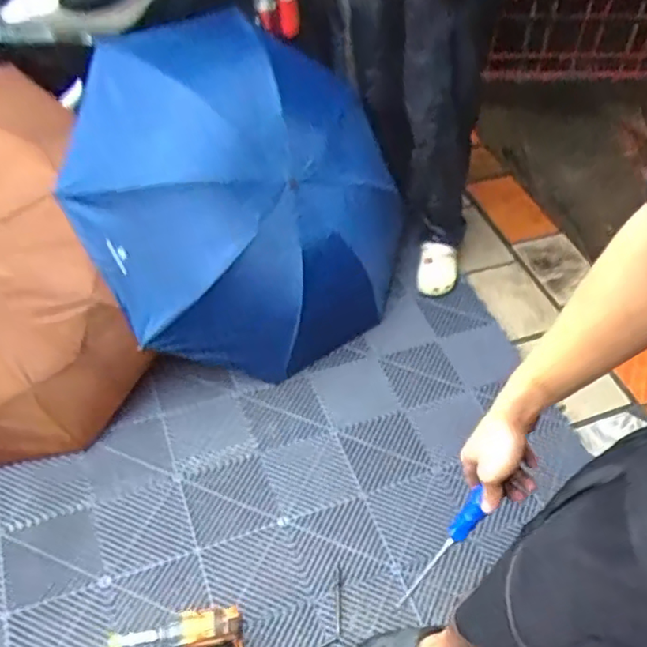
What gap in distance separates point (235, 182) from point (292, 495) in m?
0.718

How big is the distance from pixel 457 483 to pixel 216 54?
1.148m

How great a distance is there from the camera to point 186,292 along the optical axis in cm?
144.5

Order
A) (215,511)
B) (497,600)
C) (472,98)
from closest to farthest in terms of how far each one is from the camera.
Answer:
(497,600) → (215,511) → (472,98)

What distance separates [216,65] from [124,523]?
3.449 feet

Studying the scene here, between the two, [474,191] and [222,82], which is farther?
[474,191]

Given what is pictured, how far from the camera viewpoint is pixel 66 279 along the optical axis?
4.620 feet

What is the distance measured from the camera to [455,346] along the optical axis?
174.0 cm

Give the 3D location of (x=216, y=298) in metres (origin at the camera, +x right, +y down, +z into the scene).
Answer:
(-0.248, -0.050, 1.477)

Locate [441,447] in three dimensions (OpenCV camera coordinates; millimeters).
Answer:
(301, 316, 1488)

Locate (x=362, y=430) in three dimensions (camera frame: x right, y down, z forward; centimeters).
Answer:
(10.1, 28.2, 154.5)

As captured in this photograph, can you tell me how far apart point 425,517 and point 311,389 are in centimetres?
46.2

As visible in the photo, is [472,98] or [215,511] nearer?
[215,511]

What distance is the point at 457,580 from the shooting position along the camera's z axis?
3.924ft

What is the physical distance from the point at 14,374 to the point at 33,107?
0.599 meters

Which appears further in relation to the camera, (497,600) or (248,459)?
(248,459)

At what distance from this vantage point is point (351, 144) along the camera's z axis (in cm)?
154.5

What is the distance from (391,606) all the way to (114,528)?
0.650 m

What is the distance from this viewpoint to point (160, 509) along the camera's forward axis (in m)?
1.401

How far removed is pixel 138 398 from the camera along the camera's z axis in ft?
5.195

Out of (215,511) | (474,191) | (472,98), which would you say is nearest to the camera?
(215,511)

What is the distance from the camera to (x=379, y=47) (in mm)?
1563

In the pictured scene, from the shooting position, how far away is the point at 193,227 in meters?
1.423
